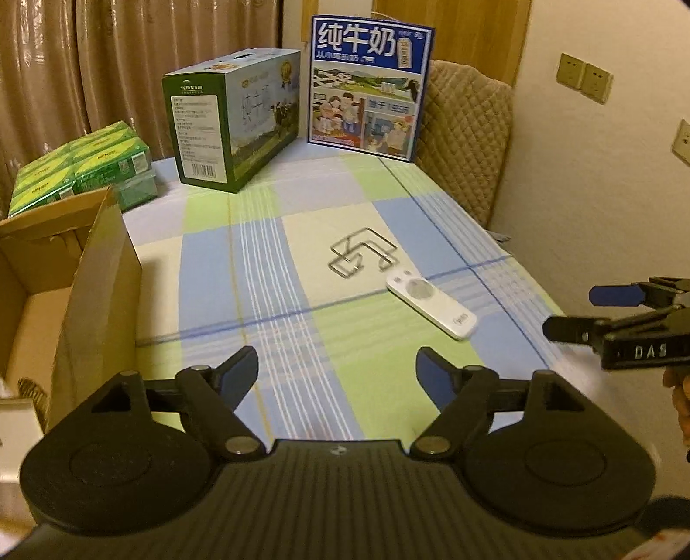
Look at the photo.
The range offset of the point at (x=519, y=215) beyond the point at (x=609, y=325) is 77.4 cm.
